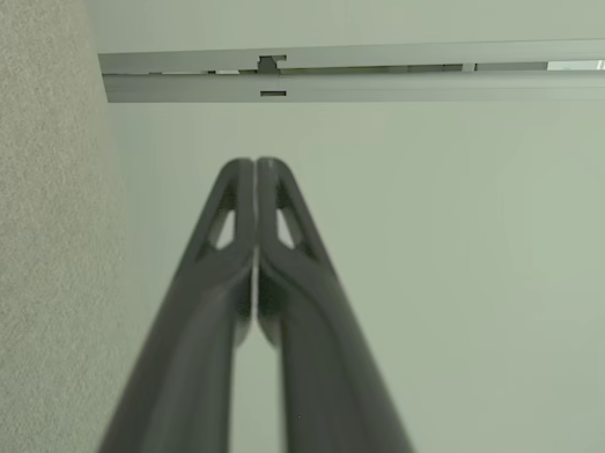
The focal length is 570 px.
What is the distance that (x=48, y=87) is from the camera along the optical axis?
31.1 cm

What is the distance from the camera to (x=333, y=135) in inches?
31.12

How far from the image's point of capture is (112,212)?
1.413 feet

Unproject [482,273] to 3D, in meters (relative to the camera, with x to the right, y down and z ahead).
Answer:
(0.290, 0.070, 0.958)

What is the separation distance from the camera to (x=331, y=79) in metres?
0.738

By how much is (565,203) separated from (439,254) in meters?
0.196

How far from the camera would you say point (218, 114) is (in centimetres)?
76.3

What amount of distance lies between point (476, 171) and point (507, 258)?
0.587 ft

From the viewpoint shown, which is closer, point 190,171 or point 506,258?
point 190,171

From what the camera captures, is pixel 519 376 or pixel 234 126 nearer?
pixel 234 126

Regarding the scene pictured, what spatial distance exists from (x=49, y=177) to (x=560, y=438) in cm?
117.7

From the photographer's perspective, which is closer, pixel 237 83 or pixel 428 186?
pixel 237 83

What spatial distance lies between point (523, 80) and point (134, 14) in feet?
1.677

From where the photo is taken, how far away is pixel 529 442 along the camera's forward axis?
120.8 centimetres

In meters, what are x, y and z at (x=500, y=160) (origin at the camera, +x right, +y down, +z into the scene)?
(0.279, -0.097, 0.820)

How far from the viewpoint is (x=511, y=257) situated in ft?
3.070

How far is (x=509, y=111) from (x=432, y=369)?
53.5cm

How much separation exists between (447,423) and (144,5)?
0.990m

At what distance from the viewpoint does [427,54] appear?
71.8 centimetres

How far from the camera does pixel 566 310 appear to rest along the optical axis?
39.57 inches

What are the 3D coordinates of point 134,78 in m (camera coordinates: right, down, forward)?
(-0.224, -0.201, 0.727)

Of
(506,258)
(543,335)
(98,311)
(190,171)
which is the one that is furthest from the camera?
(543,335)

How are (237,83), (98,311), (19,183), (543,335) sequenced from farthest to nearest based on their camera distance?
(543,335) > (237,83) > (98,311) > (19,183)
